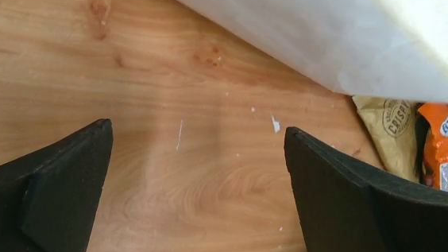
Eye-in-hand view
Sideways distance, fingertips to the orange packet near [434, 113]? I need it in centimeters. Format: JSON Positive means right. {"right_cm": 24.4}
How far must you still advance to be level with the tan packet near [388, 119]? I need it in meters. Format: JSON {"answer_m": 0.104}
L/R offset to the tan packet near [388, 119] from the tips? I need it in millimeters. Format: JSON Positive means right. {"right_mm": 194}
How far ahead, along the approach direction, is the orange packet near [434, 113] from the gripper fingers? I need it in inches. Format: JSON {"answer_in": 4.4}
